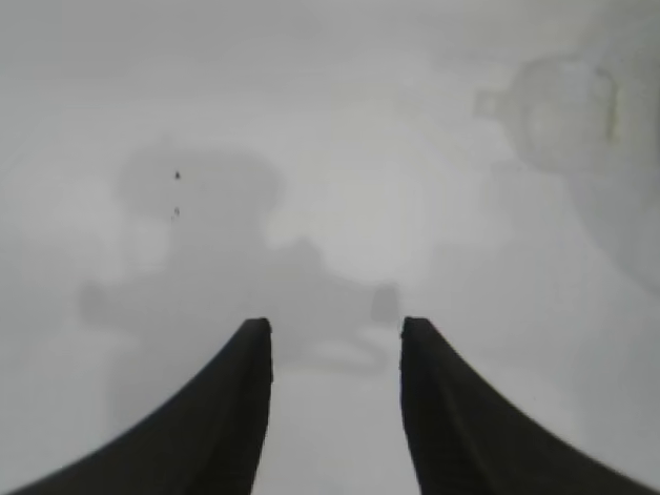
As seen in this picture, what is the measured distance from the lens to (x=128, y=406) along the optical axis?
0.995 ft

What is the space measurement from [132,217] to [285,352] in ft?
0.367

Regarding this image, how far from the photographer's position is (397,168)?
306 millimetres

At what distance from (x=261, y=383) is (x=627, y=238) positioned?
0.931 ft

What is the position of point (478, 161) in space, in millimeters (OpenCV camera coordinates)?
(85, -49, 309)

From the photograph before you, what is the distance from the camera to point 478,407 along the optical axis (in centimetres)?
8.4

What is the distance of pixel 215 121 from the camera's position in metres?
0.297

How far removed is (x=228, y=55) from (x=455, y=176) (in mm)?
143

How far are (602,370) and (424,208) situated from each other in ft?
0.470

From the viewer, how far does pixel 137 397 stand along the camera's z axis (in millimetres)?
303

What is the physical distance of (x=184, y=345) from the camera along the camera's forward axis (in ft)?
0.995

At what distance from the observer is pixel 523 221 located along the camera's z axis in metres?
0.312

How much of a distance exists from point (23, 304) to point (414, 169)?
0.225m

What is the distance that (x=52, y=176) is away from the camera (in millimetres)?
293

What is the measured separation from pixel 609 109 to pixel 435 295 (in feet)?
0.482

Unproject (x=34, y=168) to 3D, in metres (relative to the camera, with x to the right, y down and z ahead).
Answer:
(-0.157, -0.042, 0.292)

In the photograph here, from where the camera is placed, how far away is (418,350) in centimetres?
10.3

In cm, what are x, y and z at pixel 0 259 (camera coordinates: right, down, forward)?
(-17.5, 0.6, 29.3)
